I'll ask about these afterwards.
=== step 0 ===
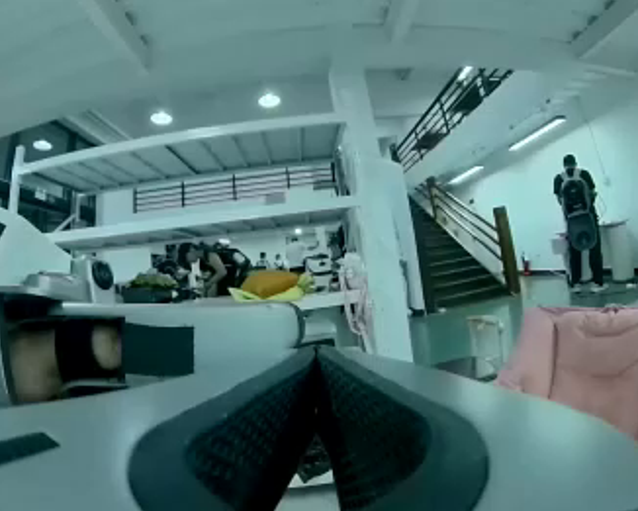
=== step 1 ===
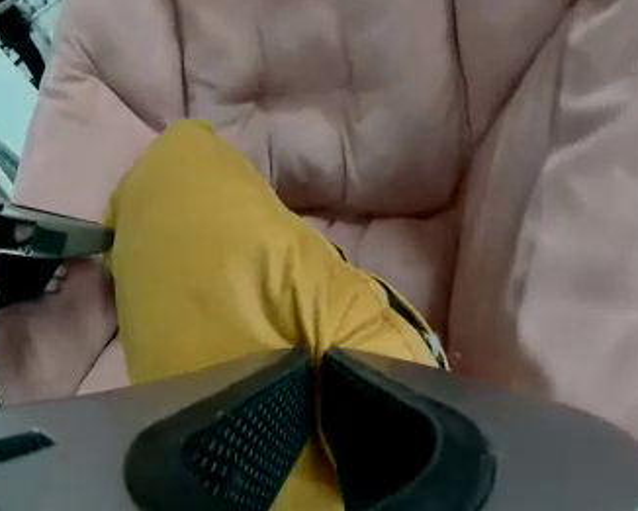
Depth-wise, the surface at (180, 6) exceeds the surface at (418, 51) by 0.2 ft.
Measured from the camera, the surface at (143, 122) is 1.1 ft away.
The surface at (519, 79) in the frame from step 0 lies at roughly 8.7 ft from the camera.
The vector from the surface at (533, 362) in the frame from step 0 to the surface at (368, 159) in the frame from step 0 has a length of 4.5 ft.
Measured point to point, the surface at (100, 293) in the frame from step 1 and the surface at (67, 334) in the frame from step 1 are 0.2 ft apart.
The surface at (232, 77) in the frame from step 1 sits 1.0 ft from the camera.
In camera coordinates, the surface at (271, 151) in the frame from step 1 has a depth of 1.1 ft.
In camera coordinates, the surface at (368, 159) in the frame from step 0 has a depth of 5.7 ft.
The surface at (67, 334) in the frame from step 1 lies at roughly 0.9 ft from the camera.
